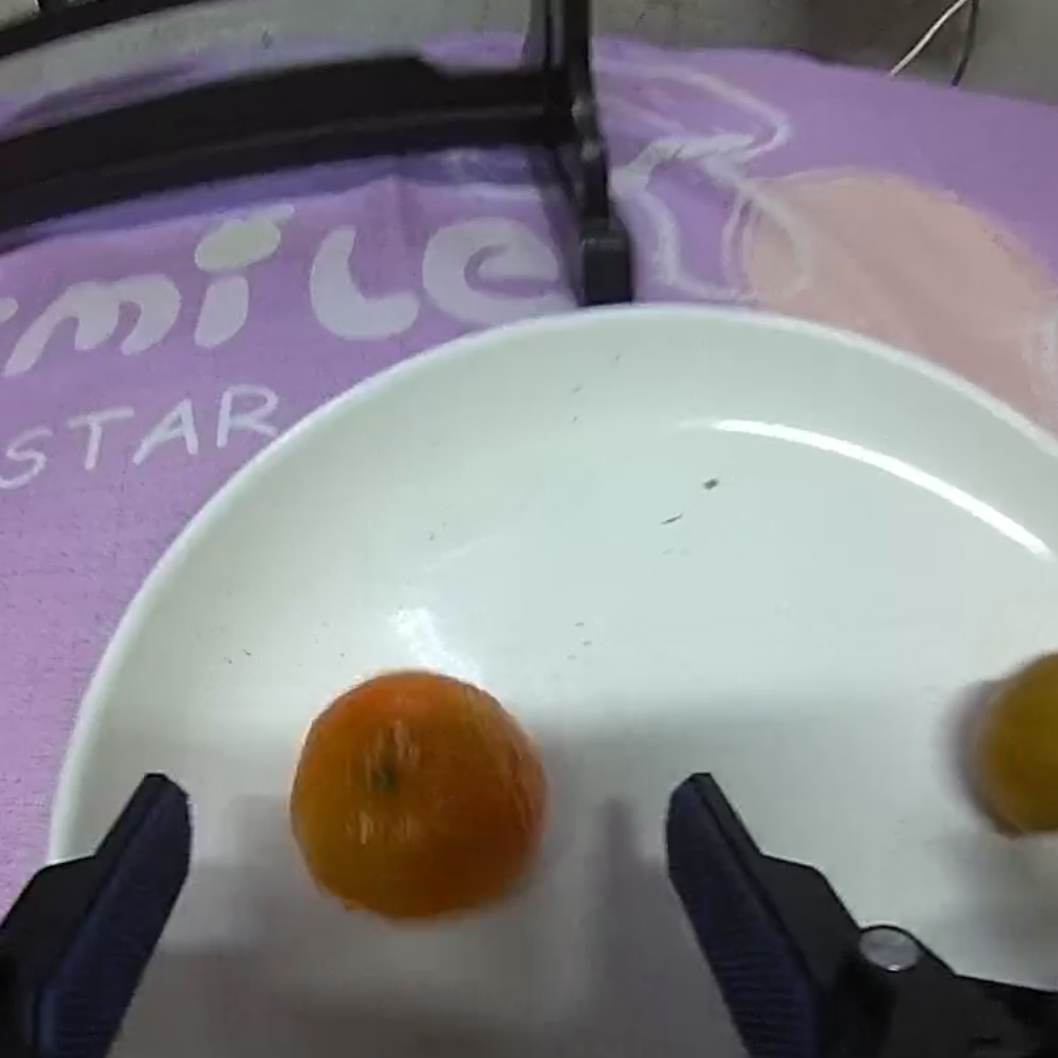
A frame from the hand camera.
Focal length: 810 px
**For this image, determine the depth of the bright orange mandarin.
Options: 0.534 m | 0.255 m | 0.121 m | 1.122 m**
0.121 m

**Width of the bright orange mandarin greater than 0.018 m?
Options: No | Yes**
Yes

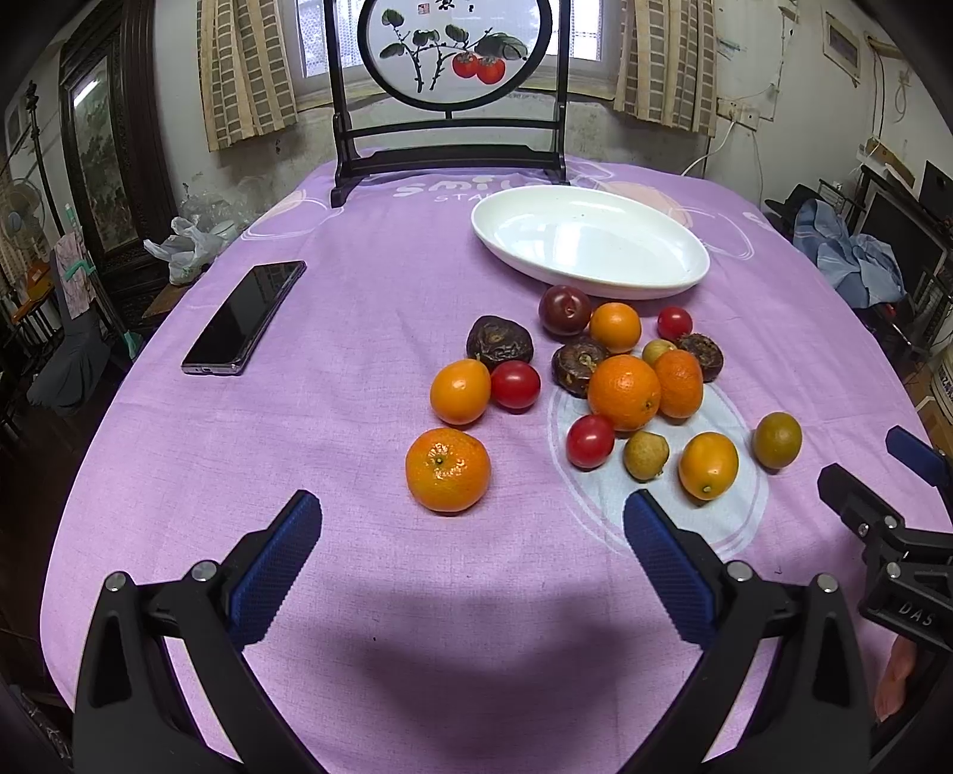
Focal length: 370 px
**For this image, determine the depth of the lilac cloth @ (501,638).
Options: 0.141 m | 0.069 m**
0.141 m

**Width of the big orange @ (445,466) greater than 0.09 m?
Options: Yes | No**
No

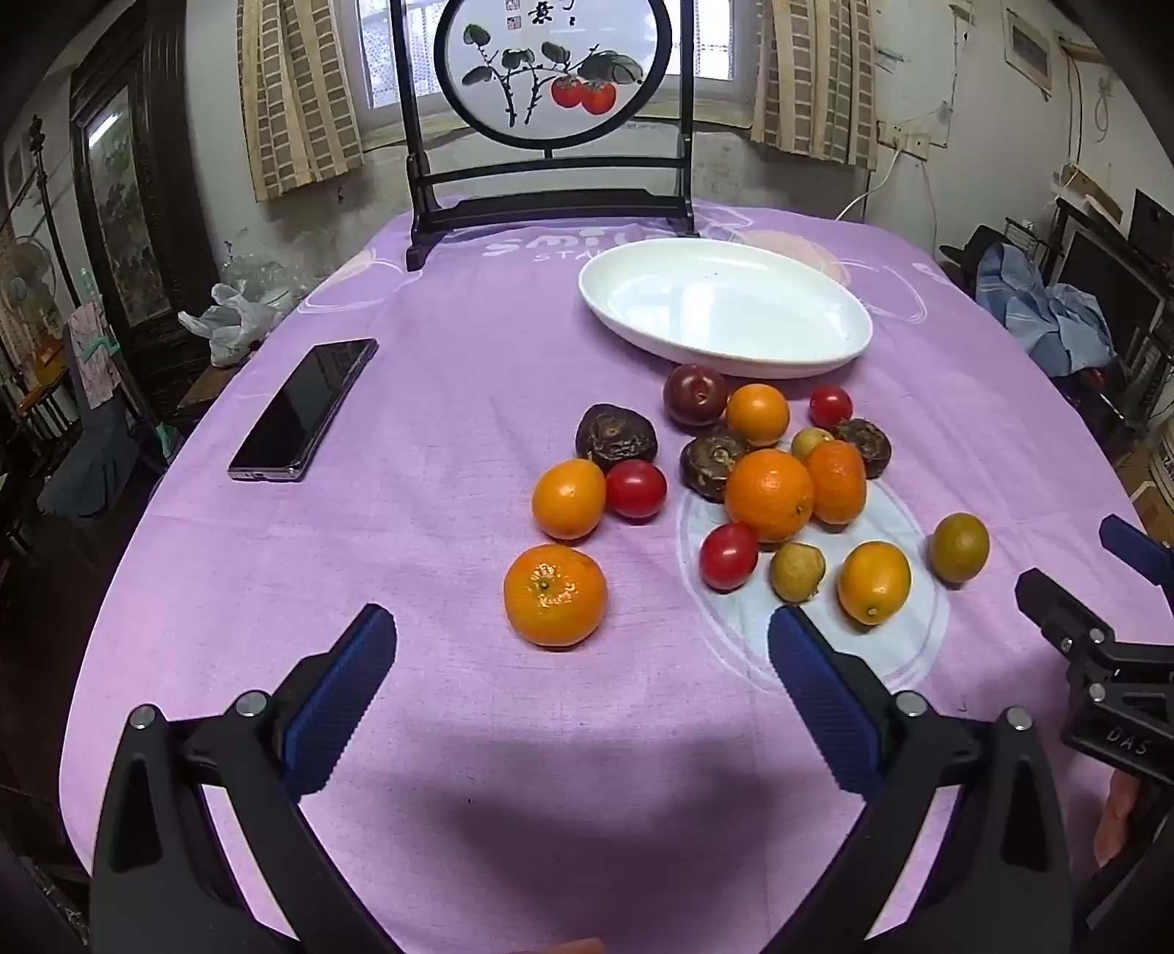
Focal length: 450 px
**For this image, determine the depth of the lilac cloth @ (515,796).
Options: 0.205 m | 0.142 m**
0.142 m

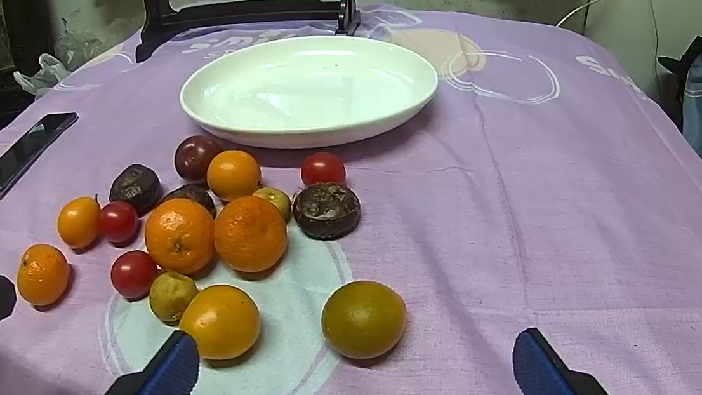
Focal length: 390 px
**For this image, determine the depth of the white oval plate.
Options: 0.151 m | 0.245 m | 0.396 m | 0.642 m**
0.396 m

